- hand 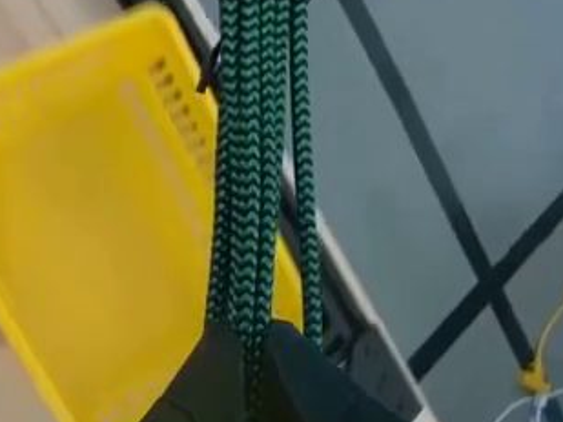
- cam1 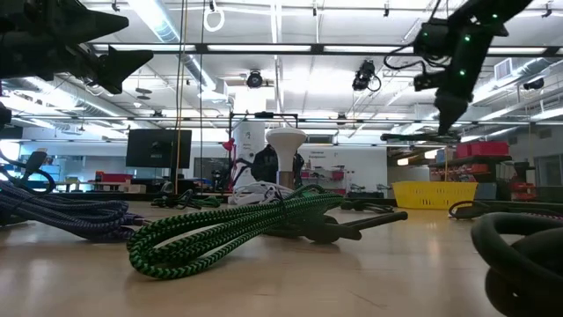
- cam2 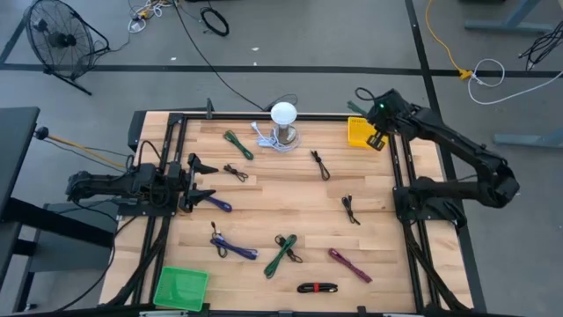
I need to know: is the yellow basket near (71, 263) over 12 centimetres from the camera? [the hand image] yes
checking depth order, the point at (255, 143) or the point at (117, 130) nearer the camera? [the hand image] the point at (255, 143)
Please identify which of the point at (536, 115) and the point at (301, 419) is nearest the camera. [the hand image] the point at (301, 419)
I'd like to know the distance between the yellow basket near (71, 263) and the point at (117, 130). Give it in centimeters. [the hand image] 6.4 centimetres
